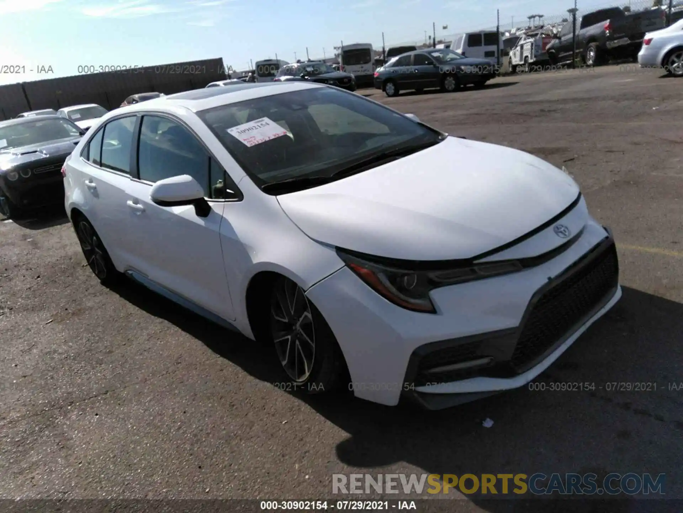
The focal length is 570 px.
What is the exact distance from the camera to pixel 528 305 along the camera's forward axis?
100 inches

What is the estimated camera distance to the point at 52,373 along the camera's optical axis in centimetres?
396

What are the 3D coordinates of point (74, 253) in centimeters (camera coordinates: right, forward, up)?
(-309, 665, 4)

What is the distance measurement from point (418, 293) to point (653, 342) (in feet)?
5.36

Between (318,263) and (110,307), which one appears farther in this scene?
(110,307)

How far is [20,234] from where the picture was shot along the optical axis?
26.2 feet

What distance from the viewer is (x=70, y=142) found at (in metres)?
9.36

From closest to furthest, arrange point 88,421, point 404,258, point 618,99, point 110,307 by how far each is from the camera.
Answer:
point 404,258, point 88,421, point 110,307, point 618,99

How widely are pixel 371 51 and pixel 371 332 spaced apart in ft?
95.4

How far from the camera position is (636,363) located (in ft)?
10.2

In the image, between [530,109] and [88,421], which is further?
[530,109]

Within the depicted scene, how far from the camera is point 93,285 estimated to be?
5.49 m

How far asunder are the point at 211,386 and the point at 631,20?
20715 mm

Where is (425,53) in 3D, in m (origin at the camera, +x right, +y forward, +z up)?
(2.99, 20.38, 7.18)

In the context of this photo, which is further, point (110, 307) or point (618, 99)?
point (618, 99)

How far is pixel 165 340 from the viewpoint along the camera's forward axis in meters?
4.19

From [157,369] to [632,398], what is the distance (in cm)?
284

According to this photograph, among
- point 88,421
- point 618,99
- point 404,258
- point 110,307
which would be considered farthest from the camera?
point 618,99

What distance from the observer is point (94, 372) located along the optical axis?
12.8 feet

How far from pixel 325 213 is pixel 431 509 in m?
1.42

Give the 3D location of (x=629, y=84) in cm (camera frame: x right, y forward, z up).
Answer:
(699, 1394, 417)

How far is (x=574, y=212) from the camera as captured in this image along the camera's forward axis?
3.06m

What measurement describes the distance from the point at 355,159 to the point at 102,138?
2.51 meters
